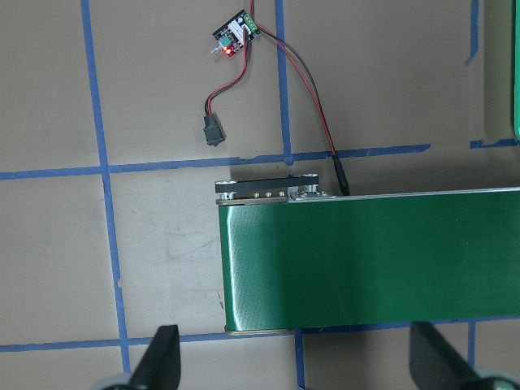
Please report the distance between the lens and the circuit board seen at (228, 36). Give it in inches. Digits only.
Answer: 18.4
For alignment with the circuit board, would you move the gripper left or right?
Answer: left
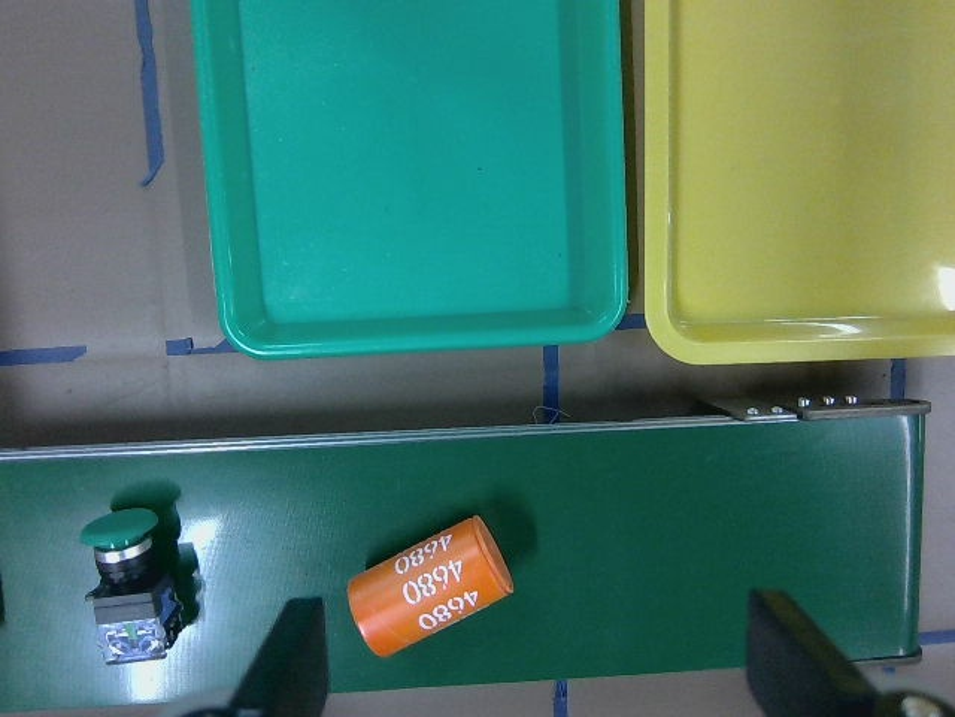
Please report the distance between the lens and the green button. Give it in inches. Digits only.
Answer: 14.9
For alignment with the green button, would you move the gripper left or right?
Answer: left
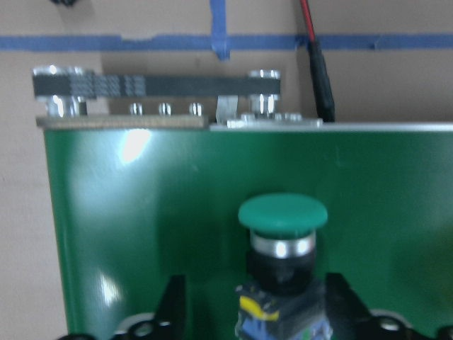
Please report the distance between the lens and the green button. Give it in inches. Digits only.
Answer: 5.8
